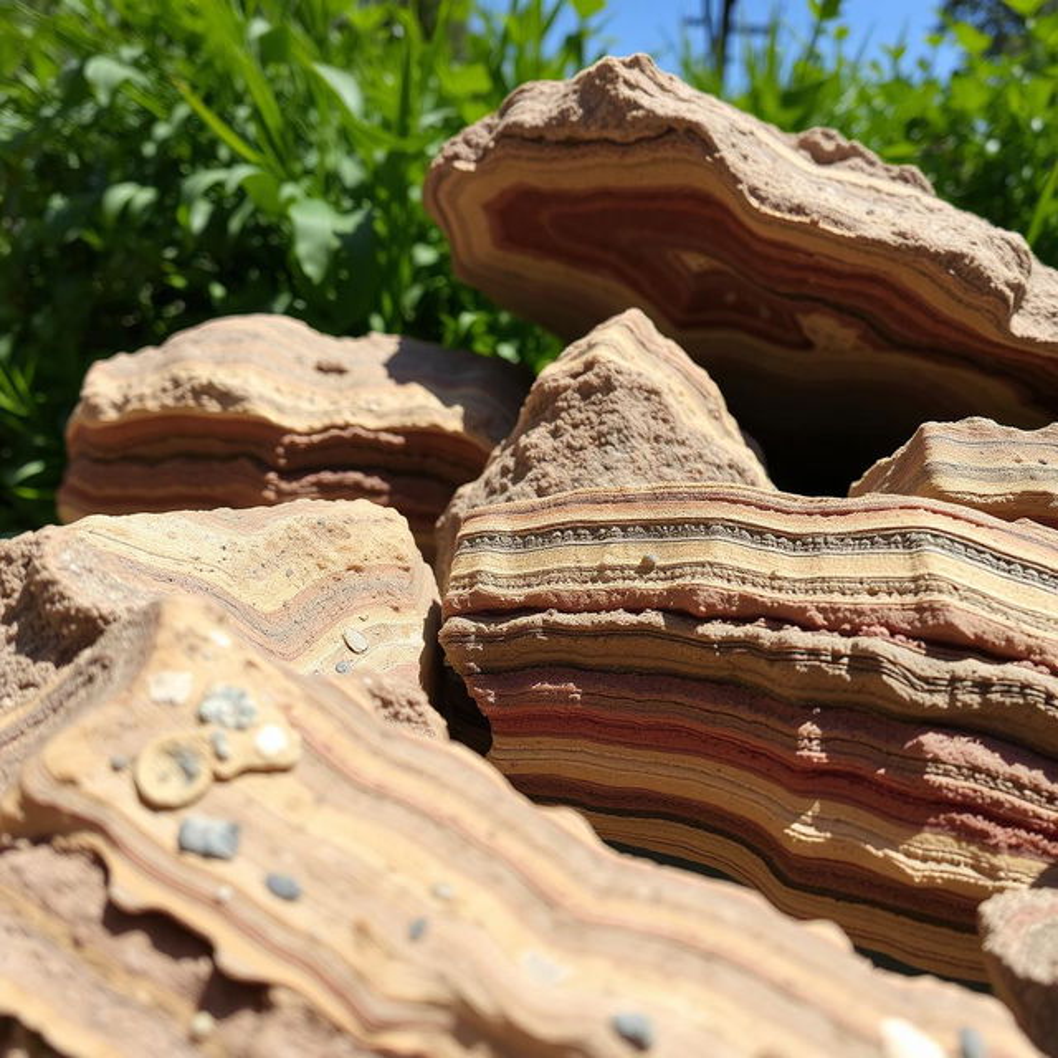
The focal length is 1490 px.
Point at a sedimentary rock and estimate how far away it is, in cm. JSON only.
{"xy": [283, 422], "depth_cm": 86.4}
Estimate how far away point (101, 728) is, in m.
0.589
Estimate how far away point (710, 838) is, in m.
0.690
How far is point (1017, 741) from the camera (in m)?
0.645
